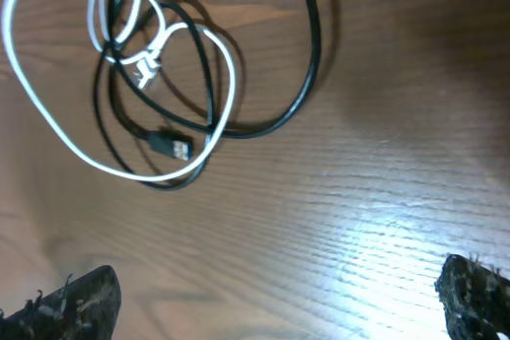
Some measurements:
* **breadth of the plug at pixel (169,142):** 0.02 metres
